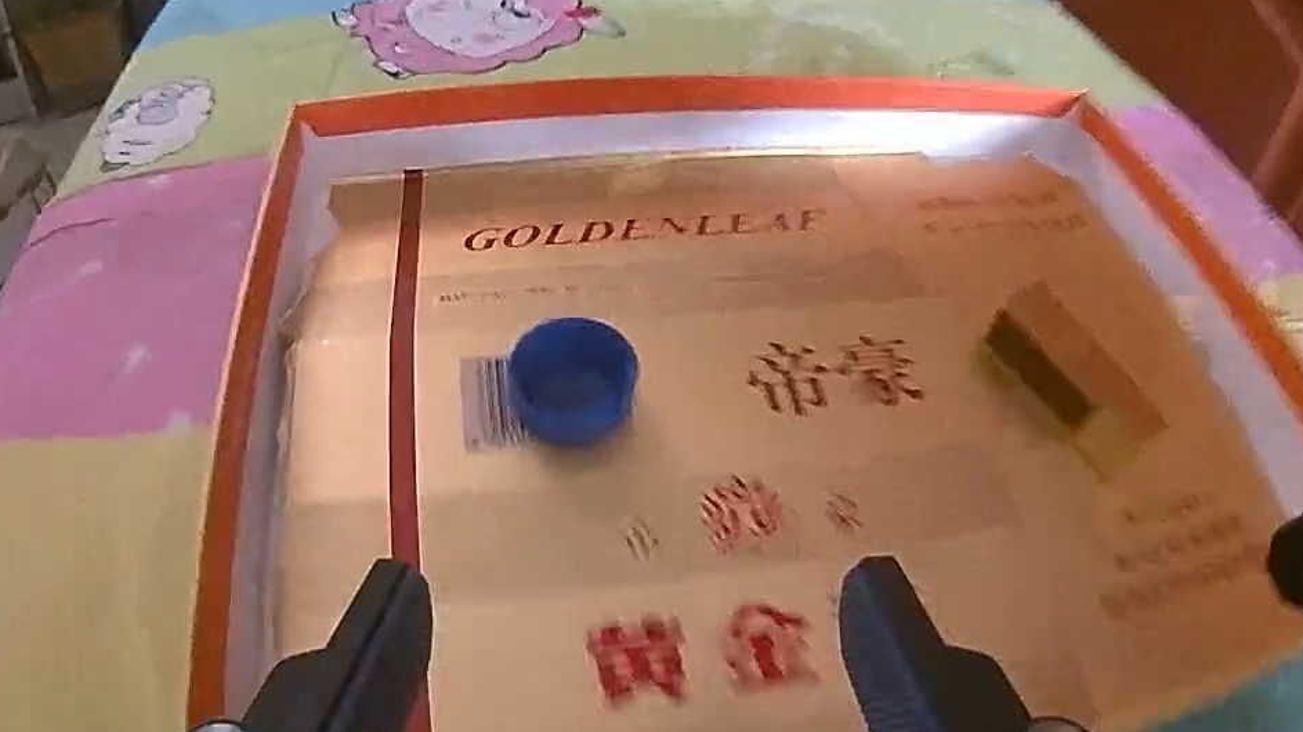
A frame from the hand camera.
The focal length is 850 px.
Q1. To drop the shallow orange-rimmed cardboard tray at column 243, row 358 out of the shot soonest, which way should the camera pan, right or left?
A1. right

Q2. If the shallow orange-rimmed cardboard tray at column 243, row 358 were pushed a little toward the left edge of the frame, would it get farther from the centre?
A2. yes

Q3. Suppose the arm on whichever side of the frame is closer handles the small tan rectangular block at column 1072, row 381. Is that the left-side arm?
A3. no

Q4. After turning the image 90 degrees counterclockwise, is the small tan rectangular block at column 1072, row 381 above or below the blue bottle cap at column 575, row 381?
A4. above

